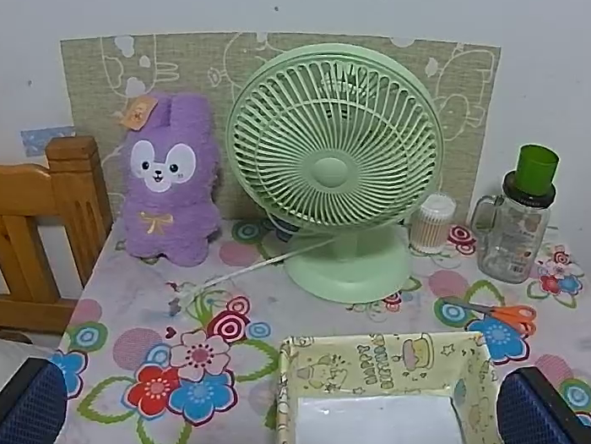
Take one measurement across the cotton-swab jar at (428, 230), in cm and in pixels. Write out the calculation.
True span: about 8.9 cm
Edge pixels: (422, 252), (439, 193)
Apparent span = sqrt((439 - 422)^2 + (252 - 193)^2) = 61 px
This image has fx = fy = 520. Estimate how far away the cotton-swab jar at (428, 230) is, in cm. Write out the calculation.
Depth = focal length * true span / apparent span = 520 * 8.9 / 61 = 75.9 cm
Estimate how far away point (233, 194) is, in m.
0.77
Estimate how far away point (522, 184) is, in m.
0.60
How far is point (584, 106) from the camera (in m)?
0.67
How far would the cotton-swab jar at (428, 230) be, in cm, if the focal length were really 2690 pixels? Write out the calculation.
Depth = focal length * true span / apparent span = 2690 * 8.9 / 61 = 392.5 cm
